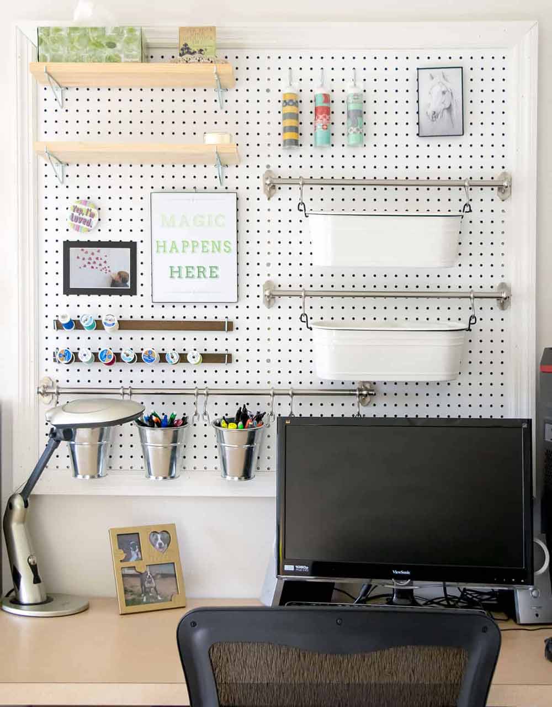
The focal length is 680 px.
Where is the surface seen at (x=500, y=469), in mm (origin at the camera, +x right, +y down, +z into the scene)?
(495, 256, 1505)

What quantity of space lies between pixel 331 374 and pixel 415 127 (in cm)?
65

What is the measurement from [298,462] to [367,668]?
653mm

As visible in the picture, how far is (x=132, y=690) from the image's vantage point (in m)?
1.25

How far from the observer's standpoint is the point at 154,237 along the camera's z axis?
169 centimetres

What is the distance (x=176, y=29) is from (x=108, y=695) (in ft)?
4.82

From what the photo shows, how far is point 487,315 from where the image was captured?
5.53 feet

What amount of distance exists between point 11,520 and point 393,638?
1.05 meters

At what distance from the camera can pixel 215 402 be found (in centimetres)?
170

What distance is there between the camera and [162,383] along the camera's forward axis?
170 cm

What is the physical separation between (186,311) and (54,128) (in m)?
0.55

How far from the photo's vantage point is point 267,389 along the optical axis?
5.54 ft

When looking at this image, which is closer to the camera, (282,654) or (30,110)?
(282,654)

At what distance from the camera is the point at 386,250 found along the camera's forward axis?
1.58 metres

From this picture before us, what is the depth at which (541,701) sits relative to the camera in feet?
4.11

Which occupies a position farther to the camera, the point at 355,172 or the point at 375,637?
the point at 355,172

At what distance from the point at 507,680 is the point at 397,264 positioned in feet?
2.88

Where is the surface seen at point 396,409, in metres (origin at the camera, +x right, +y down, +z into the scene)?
(0.30, 0.14, 1.69)

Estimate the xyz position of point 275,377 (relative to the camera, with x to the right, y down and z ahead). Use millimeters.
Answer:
(-1, 60, 1696)

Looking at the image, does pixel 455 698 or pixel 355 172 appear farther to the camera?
pixel 355 172

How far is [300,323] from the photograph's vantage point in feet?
5.57
